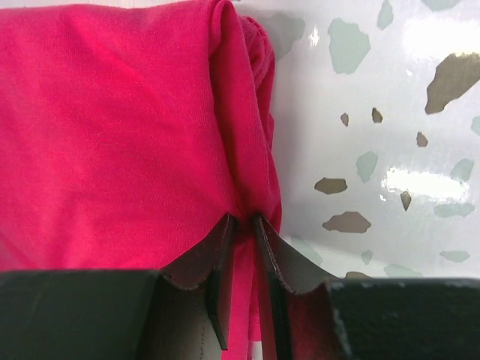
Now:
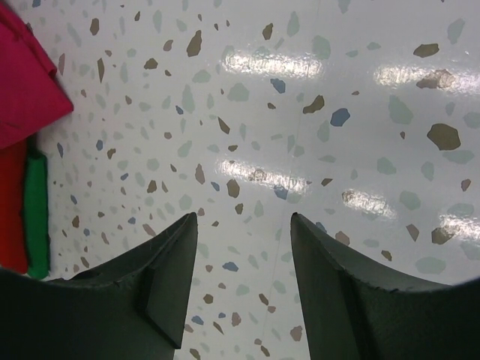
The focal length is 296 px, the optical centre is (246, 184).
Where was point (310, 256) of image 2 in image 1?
on the gripper
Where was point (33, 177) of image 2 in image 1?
out of view
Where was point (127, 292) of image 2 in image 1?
on the gripper
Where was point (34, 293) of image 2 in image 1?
on the gripper
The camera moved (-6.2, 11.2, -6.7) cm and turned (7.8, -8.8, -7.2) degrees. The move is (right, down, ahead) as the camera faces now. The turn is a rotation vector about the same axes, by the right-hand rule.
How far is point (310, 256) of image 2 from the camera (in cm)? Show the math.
Same point in image 1: it moves with the camera, so can't triangulate
Depth ~ 10.8 cm
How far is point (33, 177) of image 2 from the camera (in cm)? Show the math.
Same point in image 1: out of view, so can't triangulate
Depth ~ 42.4 cm
